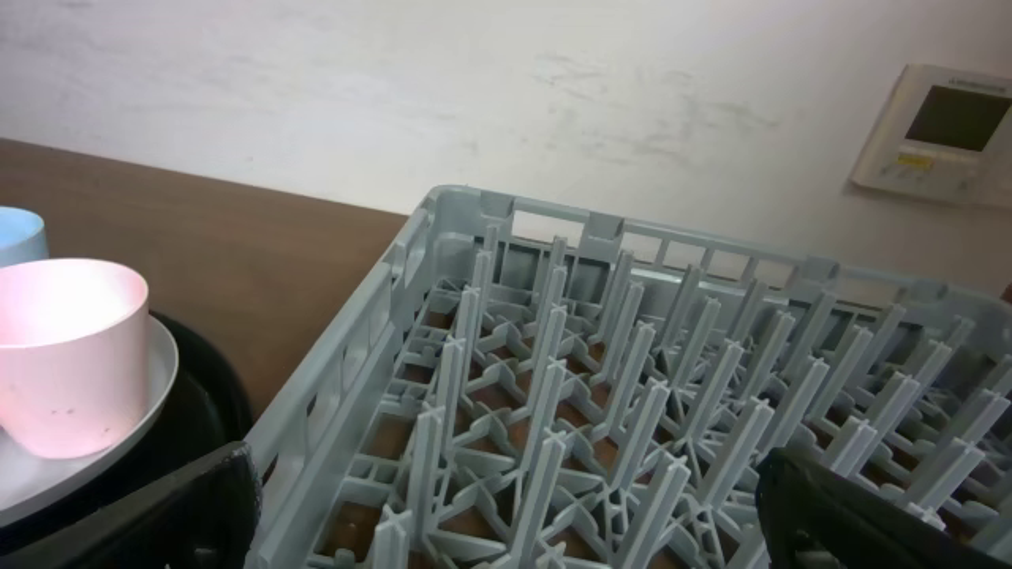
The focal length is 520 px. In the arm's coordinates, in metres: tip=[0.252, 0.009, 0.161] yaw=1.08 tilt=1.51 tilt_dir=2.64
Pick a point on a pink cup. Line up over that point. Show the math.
Pink cup: at (71, 299)
Spot straight below the gripper: below the picture
Gap right in the picture ≈ -0.219 m
Gap up in the picture ≈ 0.168 m
Picture right, in the arm's axes = (cos(yaw), sin(yaw)) = (cos(1.08), sin(1.08)) = (0.471, 0.882)
Picture up, in the arm's axes = (-sin(yaw), cos(yaw)) = (-0.882, 0.471)
Move = gap right · picture right + gap up · picture up = -0.219 · (0.471, 0.882) + 0.168 · (-0.882, 0.471) = (-0.251, -0.114) m
Goal = tip + move = (0.252, 0.009) + (-0.251, -0.114) = (0.001, -0.105) m
Distance to move = √((-0.251)² + (-0.114)²) = 0.276 m
Lined up to begin with (within 0.02 m)? 0.276 ≥ 0.02, so no
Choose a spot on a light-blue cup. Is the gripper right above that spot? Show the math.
Light-blue cup: at (29, 245)
Spot straight below the gripper: below the picture
Gap right in the picture ≈ -0.251 m
Gap up in the picture ≈ 0.188 m
Picture right, in the arm's axes = (cos(yaw), sin(yaw)) = (cos(1.08), sin(1.08)) = (0.471, 0.882)
Picture up, in the arm's axes = (-sin(yaw), cos(yaw)) = (-0.882, 0.471)
Move = gap right · picture right + gap up · picture up = -0.251 · (0.471, 0.882) + 0.188 · (-0.882, 0.471) = (-0.284, -0.133) m
Goal = tip + move = (0.252, 0.009) + (-0.284, -0.133) = (-0.032, -0.124) m
Distance to move = √((-0.284)² + (-0.133)²) = 0.314 m
Lined up (within 0.02 m)? 0.314 ≥ 0.02, so no
